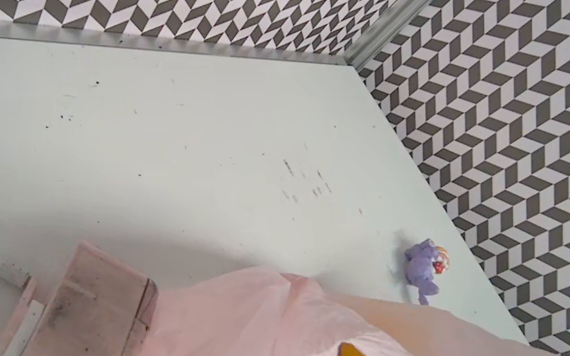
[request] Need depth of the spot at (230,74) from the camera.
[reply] The camera is 22.6 inches from the spot at (230,74).
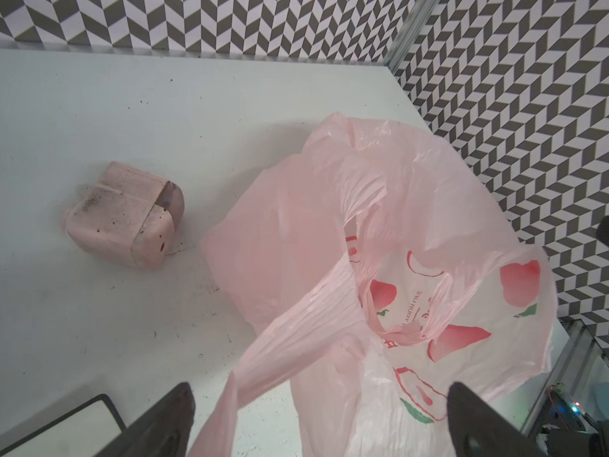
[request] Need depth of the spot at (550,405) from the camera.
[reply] The camera is 14.6 inches from the spot at (550,405).
